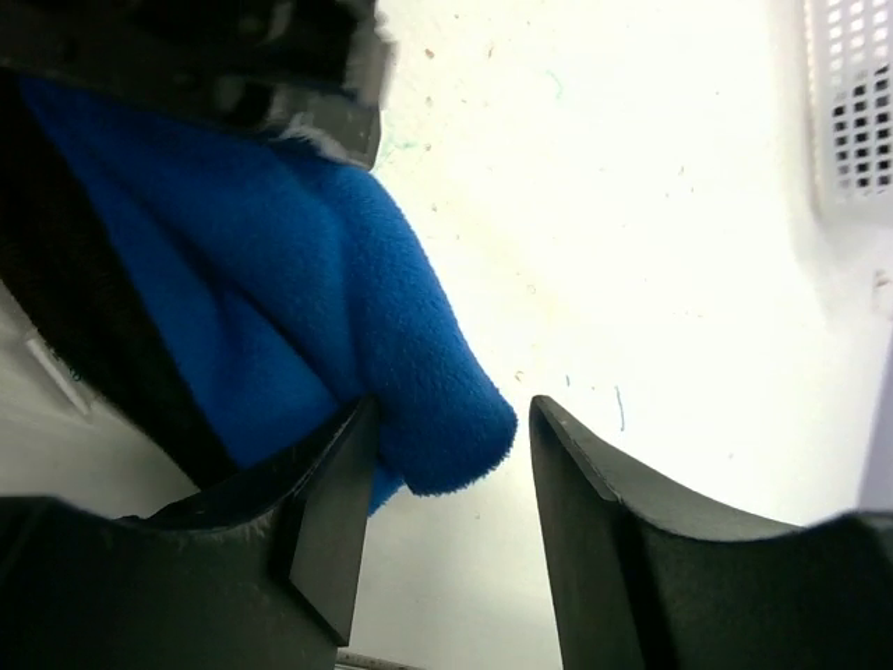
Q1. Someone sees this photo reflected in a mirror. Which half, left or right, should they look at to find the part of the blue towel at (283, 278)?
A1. right

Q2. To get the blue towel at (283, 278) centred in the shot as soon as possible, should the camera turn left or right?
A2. left

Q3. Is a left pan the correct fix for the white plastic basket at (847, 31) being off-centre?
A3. no

